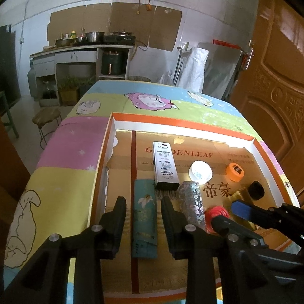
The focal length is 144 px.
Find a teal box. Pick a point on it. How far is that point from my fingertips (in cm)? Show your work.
Where the fingertips would meet: pixel (144, 201), depth: about 13.1 cm
Teal box: pixel (144, 217), depth: about 12.6 cm
Ahead = object depth - fingertip depth = 12.6 - 13.1 = -0.5 cm
Right of the fingertips: about 0.0 cm
Down from the fingertips: about 1.5 cm
Total distance = sqrt(ahead^2 + right^2 + down^2) = sqrt((-0.5)^2 + 0.0^2 + 1.5^2) = 1.6 cm
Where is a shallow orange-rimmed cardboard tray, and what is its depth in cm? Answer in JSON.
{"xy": [102, 163], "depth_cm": 15.3}
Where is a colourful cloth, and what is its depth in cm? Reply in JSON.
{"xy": [69, 152], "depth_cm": 18.0}
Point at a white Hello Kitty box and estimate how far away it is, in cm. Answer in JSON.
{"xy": [165, 163], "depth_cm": 16.9}
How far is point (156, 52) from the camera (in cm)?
143.1
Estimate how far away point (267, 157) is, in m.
0.21
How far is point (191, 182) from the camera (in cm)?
14.9
